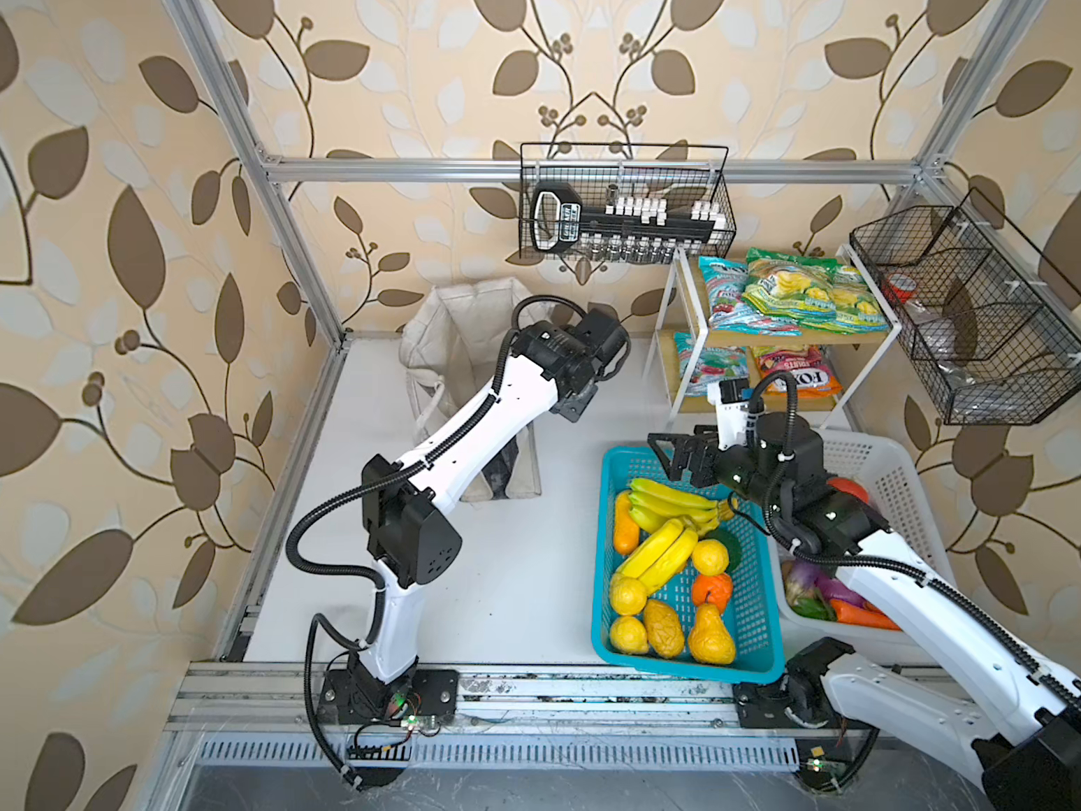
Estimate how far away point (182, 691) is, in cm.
76.9
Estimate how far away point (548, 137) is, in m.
0.90
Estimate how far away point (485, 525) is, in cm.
95.5
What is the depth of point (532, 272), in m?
1.13
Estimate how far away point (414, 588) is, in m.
0.54
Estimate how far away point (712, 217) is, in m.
0.84
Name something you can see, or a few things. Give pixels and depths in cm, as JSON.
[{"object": "green yellow tea packet", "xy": [780, 284], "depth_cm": 75.7}, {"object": "green yellow packet", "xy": [857, 308], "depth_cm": 76.2}, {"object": "green pepper", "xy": [814, 606], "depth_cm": 77.5}, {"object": "black keyboard toy in basket", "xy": [629, 225], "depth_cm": 84.5}]
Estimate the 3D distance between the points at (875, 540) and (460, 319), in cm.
73.4
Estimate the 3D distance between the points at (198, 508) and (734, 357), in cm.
92.9
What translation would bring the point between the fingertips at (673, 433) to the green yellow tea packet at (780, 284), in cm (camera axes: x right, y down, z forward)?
15.3, -22.0, -1.5
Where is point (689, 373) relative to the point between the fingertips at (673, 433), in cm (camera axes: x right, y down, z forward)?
3.4, -9.1, 4.0
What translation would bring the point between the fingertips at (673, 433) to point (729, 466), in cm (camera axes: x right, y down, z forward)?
4.4, 3.2, -11.2
